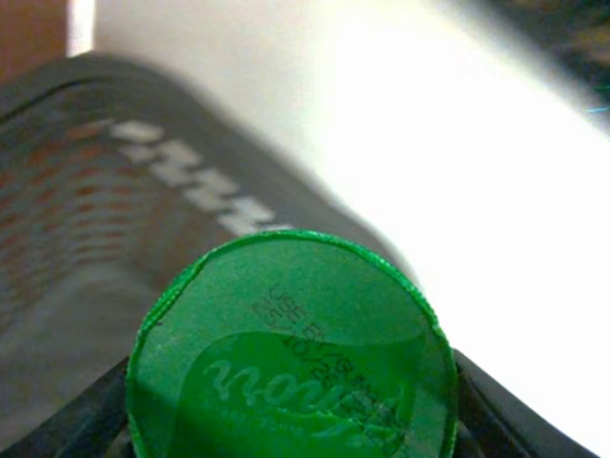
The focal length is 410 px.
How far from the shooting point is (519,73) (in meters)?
0.320

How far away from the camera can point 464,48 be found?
31.9cm

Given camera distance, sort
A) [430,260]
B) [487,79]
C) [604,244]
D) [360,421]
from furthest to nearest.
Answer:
[430,260] > [604,244] > [487,79] > [360,421]

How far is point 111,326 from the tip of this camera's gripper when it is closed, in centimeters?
37.6

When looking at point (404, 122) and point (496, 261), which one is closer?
point (404, 122)

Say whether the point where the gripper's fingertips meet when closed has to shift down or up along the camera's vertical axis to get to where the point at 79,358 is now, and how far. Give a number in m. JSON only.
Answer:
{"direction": "down", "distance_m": 0.089}

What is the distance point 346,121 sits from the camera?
1.321ft

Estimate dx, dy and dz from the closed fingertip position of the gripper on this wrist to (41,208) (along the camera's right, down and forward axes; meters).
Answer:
(-0.206, -0.051, 0.226)

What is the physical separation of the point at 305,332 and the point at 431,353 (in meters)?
0.023

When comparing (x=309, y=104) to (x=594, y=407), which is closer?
(x=309, y=104)

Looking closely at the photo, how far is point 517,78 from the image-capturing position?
32.2 cm

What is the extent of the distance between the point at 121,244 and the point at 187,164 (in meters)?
0.111

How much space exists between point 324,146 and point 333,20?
0.405 feet

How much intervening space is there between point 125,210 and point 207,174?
0.086 meters

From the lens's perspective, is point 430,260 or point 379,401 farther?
point 430,260

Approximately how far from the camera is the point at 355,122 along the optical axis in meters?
0.398

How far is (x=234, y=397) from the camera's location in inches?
2.85

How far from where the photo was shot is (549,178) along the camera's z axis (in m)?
0.348

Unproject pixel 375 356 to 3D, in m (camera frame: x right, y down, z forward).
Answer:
(0.013, 0.023, 0.074)

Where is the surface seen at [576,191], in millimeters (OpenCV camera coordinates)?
(225, -31, 345)

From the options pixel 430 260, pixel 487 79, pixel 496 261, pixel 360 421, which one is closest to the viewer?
pixel 360 421

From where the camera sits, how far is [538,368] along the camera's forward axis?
0.491m

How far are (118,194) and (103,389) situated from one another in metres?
0.336

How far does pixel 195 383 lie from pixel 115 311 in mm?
393

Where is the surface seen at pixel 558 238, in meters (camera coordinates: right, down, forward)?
(0.228, 0.009, 0.375)

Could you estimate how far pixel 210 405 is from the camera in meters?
0.072

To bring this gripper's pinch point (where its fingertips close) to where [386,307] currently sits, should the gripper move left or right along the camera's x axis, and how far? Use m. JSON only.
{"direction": "right", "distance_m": 0.019}
